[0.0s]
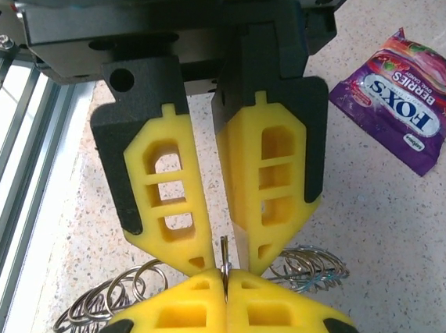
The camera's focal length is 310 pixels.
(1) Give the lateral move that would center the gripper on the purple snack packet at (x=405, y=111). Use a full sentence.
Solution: The lateral offset of the purple snack packet at (x=405, y=111) from the gripper fingertips is 7.9 inches right.
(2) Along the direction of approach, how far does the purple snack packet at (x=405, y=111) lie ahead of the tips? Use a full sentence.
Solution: Along the tool axis, the purple snack packet at (x=405, y=111) sits beyond the tool tip by 10.4 inches.
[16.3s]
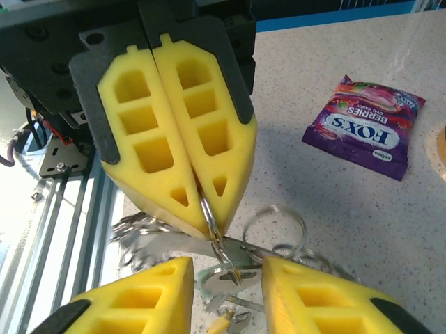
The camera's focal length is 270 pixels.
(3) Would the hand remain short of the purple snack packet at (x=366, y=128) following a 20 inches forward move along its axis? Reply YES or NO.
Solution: NO
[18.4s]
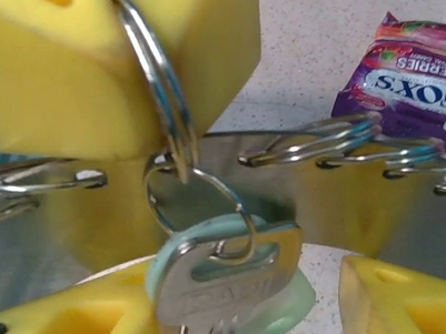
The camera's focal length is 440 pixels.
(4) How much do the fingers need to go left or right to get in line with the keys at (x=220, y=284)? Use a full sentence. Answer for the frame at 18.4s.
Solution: Lining my fingers up with the keys at (x=220, y=284) takes a sideways move of 0.3 inches left.
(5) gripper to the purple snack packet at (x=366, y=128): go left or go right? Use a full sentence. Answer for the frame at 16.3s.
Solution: For alignment with the purple snack packet at (x=366, y=128), the direction of travel is right.
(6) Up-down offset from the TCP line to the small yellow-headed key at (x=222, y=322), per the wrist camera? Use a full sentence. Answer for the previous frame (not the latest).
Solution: In the end effector frame, the vertical misalignment between the approach axis and the small yellow-headed key at (x=222, y=322) is 6.8 inches down.
